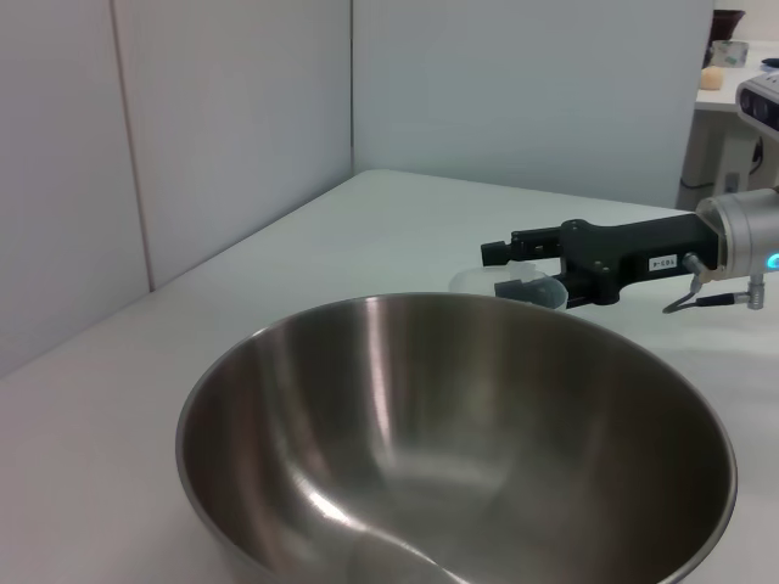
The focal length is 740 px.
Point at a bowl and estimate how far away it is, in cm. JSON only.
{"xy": [366, 403], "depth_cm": 40.6}
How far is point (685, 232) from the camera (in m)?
0.478
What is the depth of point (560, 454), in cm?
38.6
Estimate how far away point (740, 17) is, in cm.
216.9
